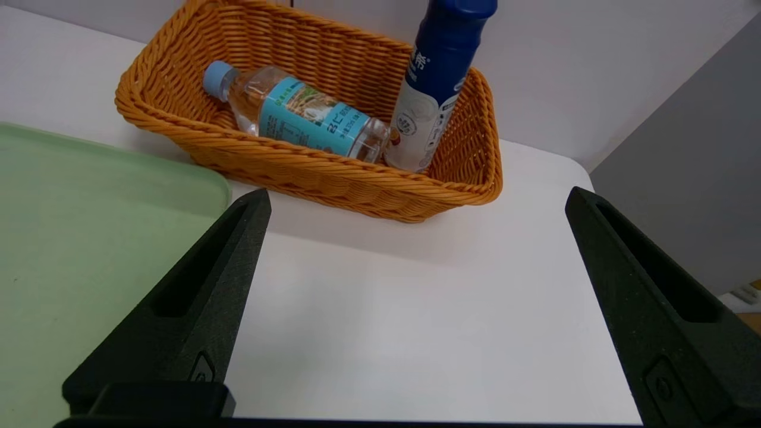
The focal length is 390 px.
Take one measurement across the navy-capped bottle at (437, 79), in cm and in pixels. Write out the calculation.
Actual size ~ 4.4 cm
Edge pixels: (407, 67), (459, 89)
Size in the image = sqrt((459 - 407)**2 + (89 - 67)**2) = 56 px
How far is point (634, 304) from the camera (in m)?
0.084
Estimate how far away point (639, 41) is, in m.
0.390
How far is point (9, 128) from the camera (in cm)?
30.7
